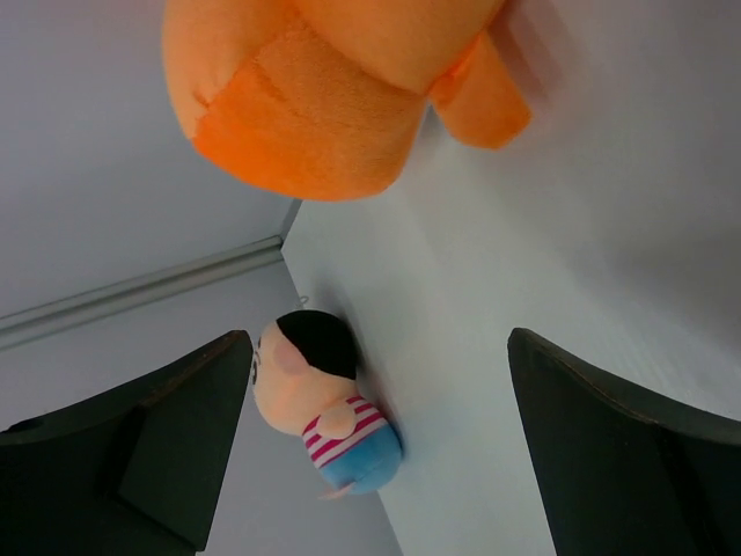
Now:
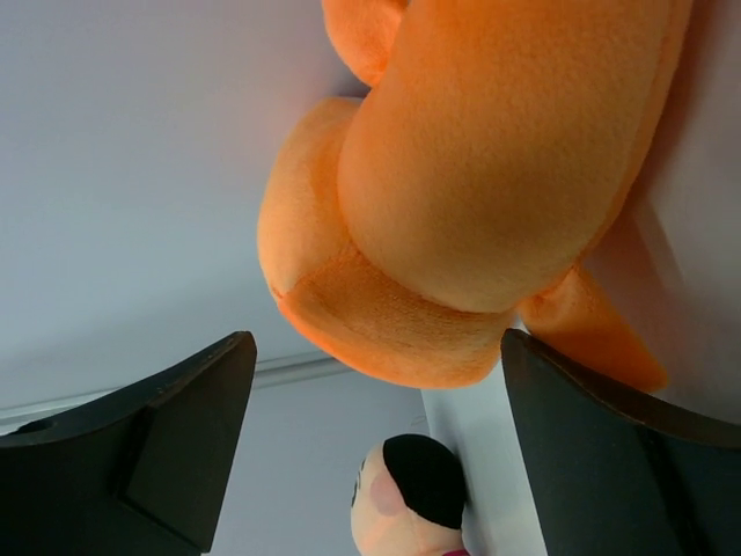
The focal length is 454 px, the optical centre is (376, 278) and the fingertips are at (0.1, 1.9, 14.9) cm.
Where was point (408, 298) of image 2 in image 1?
[351, 70]
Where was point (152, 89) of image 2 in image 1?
out of view
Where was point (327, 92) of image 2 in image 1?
out of view
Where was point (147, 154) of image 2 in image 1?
out of view
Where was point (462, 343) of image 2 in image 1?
[390, 123]
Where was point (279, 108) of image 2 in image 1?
out of view
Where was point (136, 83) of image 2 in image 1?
out of view
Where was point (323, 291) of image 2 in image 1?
[268, 72]
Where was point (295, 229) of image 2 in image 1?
[230, 12]
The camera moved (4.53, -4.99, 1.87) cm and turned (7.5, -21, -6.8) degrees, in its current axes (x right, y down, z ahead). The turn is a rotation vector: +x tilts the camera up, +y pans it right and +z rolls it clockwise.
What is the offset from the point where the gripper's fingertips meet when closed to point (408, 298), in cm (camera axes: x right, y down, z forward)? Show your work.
Same point in image 1: (351, 70)
Lens distortion: small
Without the rotation = (351, 70) rotated by (-7.5, 21, 6.8) degrees = (541, 138)
Disparity in y = 138 − 298 = -160 px
Pixels from centre = 138 − 278 = -140 px
Depth = (focal length × move down − pixels from centre × move ahead) ÷ disparity = (454 × (-4.99) − (-140) × 1.87) ÷ (-160) = (-2265.46 − (-261.8)) ÷ (-160) = -2003.66 ÷ (-160) = 12.5 cm
Right of the camera = (x − centre x) × depth ÷ focal length = (408 − 376) × 12.5 ÷ 454 = 0.9 cm
Down from the camera = (y − centre y) × depth ÷ focal length = (298 − 278) × 12.5 ÷ 454 = 0.6 cm
From the fingertips = (right, down, depth) − fingertips = (0.9, 0.6, 12.5) − (0.1, 1.9, 14.9) = (0.8, -1.3, -2.4) cm
Would the fingertips close on that exact spot? no
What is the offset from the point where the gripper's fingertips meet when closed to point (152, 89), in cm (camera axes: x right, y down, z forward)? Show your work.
Same point in image 1: out of view, so can't triangulate
Depth by eye ≈ 15.1 cm
Right of the camera ≈ -7.6 cm
Down from the camera ≈ -6.4 cm
From the fingertips = (right, down, depth) − fingertips = (-7.6, -6.4, 15.1) − (0.1, 1.9, 14.9) = (-7.7, -8.3, 0.2) cm
Would the fingertips close on that exact spot? no
